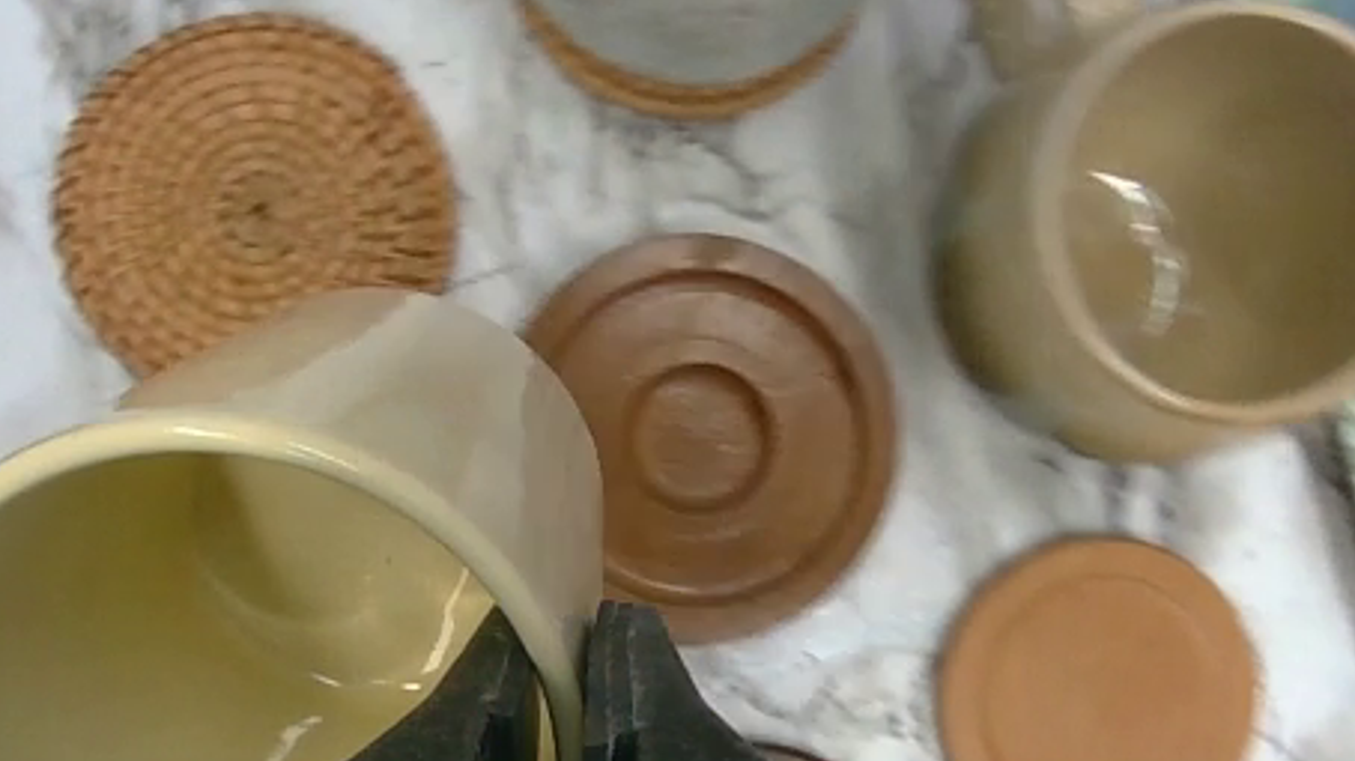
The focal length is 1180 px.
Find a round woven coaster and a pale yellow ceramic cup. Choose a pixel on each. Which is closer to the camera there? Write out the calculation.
Round woven coaster: at (252, 165), depth ≈ 31.4 cm
Pale yellow ceramic cup: at (174, 613), depth ≈ 17.9 cm
Depths: 17.9 < 31.4
Answer: pale yellow ceramic cup
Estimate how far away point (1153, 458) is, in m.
0.26
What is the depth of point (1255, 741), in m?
0.33
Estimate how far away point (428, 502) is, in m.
0.12
